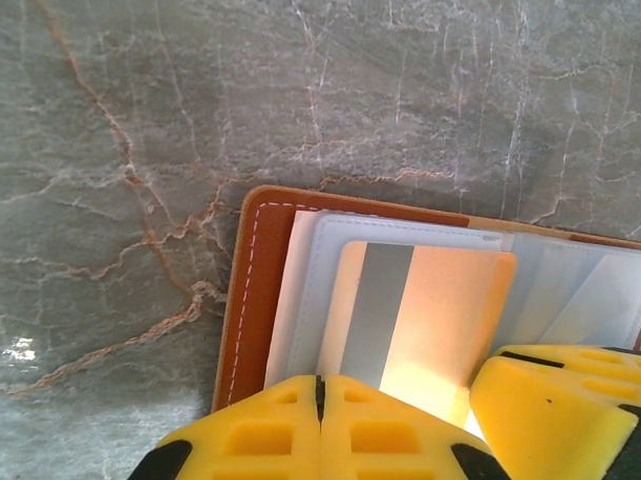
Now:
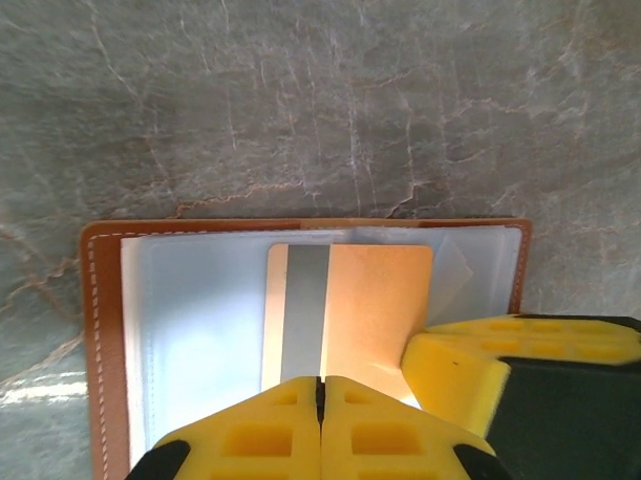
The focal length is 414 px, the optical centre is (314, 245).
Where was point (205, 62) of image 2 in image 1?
[390, 13]
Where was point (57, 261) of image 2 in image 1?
[182, 219]
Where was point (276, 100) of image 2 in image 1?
[451, 73]
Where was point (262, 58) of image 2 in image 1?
[449, 21]
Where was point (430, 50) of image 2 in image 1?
[614, 48]
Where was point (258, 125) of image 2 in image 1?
[426, 99]
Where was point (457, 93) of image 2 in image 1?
[626, 103]
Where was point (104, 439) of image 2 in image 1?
hidden
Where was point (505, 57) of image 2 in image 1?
out of view
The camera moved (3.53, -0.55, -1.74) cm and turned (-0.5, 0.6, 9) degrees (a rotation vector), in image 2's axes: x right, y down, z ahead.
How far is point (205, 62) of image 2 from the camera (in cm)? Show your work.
Same point in image 1: (390, 13)
Lens distortion: small
With the camera's turn undone = (390, 13) rotated by (0.5, -0.6, -9) degrees = (348, 0)
Shift in x = 348 - 205 = 143 px
Pixels from centre = 348 - 314 = 34 px
Depth = (focal length × move right - pixels from centre × move ahead) / shift = (414 × 3.53 - 34 × (-1.74)) / 143 = (1461.42 - (-59.16)) / 143 = 1520.58 / 143 = 10.6 cm
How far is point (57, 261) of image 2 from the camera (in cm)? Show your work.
Same point in image 1: (182, 219)
Lens distortion: small
With the camera's turn undone = (182, 219) rotated by (0.5, -0.6, -9) degrees = (174, 237)
Shift in x = 174 - 57 = 117 px
Pixels from centre = 174 - 314 = -140 px
Depth = (focal length × move right - pixels from centre × move ahead) / shift = (414 × 3.53 - (-140) × (-1.74)) / 117 = (1461.42 - 243.6) / 117 = 1217.82 / 117 = 10.4 cm
